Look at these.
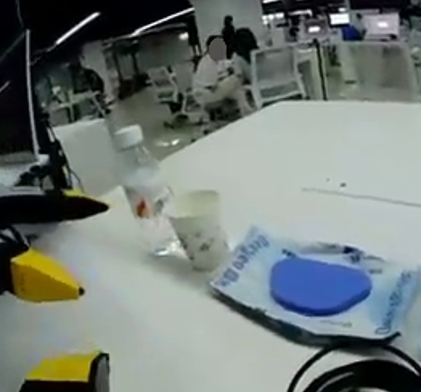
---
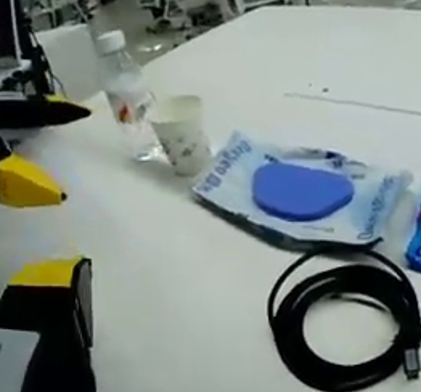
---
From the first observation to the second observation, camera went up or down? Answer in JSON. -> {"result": "down"}
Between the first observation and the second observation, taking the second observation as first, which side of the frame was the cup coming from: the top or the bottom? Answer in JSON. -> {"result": "the top"}
